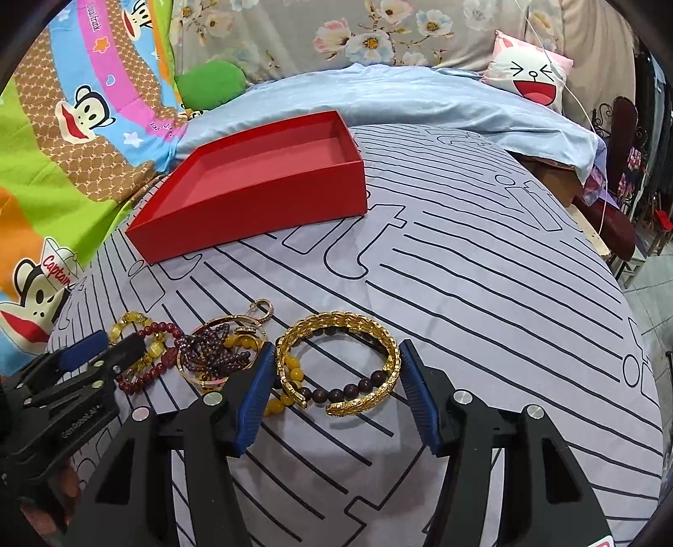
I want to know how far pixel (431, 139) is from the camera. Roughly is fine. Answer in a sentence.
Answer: The estimated depth of pixel (431, 139) from the camera is 335 millimetres.
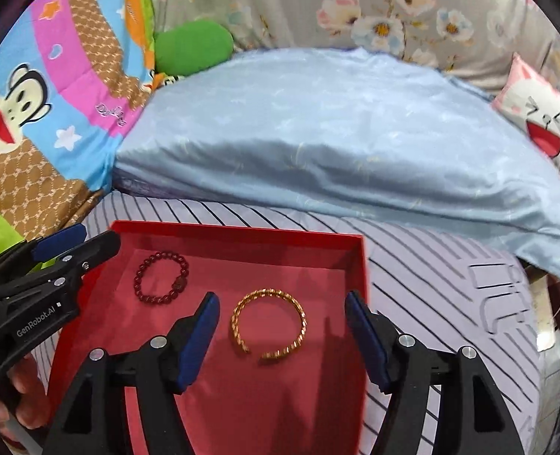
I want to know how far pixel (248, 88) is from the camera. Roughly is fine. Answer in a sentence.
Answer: The estimated depth of pixel (248, 88) from the camera is 451 millimetres.
